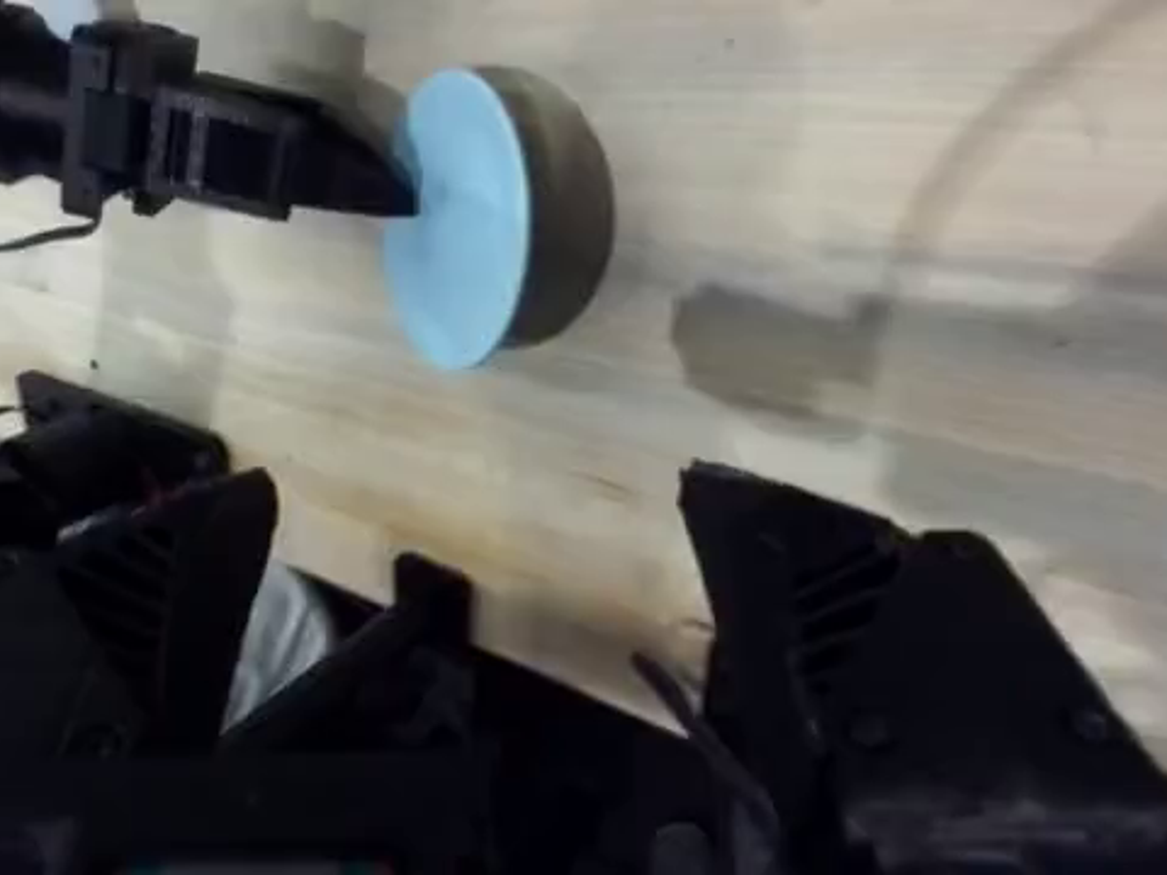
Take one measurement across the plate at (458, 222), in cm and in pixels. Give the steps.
Actual span ≈ 11.2 cm
Edge pixels: (458, 69), (458, 368)
Span in pixels = 368 − 69 = 299 px
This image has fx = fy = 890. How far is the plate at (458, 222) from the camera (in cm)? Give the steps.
Distance = focal length × actual span / span in pixels = 890 × 11.2 / 299 = 33.3 cm
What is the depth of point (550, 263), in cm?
34.8
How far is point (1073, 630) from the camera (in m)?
0.294
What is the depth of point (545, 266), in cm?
34.7
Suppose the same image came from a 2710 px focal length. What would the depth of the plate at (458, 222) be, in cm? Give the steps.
Distance = focal length × actual span / span in pixels = 2710 × 11.2 / 299 = 101.5 cm
